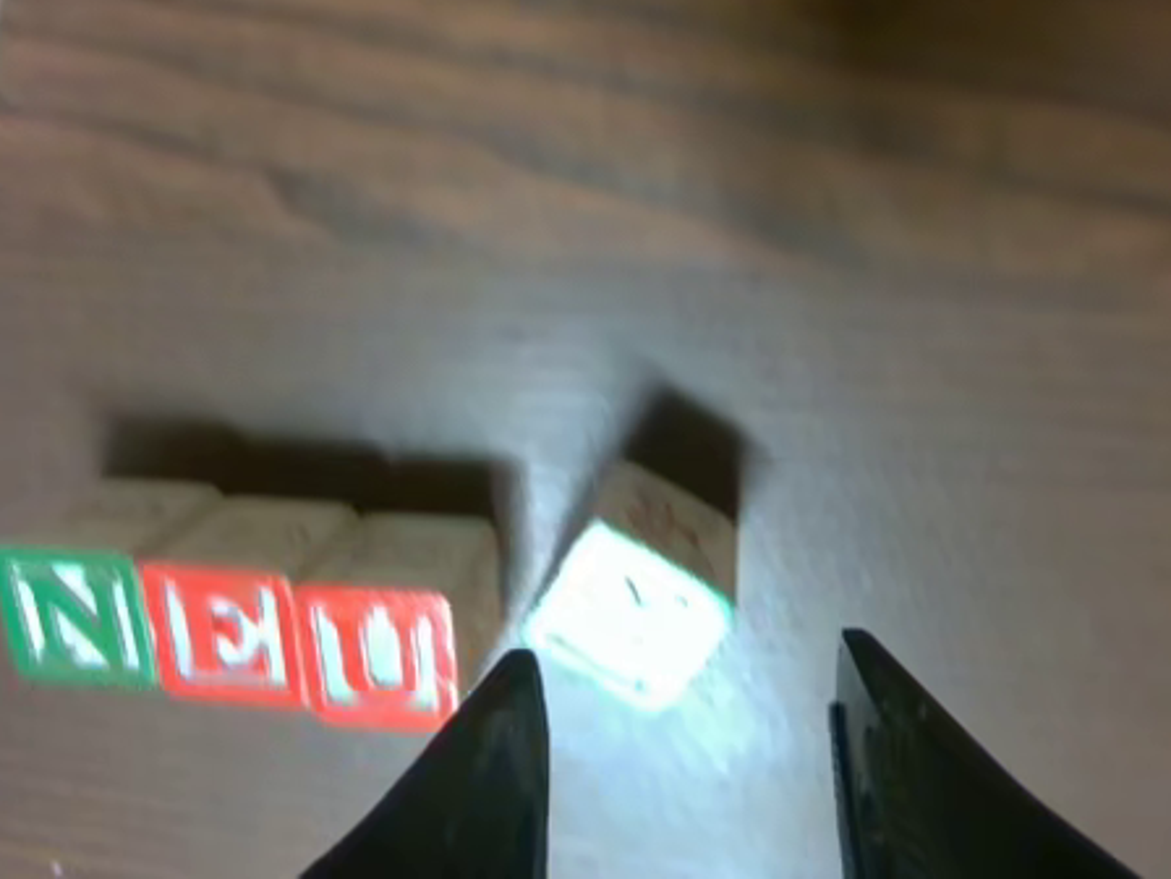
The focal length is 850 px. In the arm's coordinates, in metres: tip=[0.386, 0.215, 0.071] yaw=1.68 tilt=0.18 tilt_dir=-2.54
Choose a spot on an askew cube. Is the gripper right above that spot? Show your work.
Askew cube: at (639, 595)
Going straight down, the gripper lands at: (706, 470)
Error right in the image ≈ -0.009 m
Error up in the image ≈ -0.009 m
Image right, in the arm's axes = (cos(yaw), sin(yaw)) = (cos(1.68), sin(1.68)) = (-0.109, 0.994)
Image up, in the arm's axes = (-sin(yaw), cos(yaw)) = (-0.994, -0.109)
Move = error right * image right + error up * image up = -0.009 * (-0.109, 0.994) + (-0.009) * (-0.994, -0.109) = (0.010, -0.008) m
Target = tip + move = (0.386, 0.215) + (0.010, -0.008) = (0.396, 0.207) m
Length of the move = sqrt(0.010^2 + (-0.008)^2) = 0.013 m
Lined up (within 0.02 m)? 0.013 < 0.02, so yes
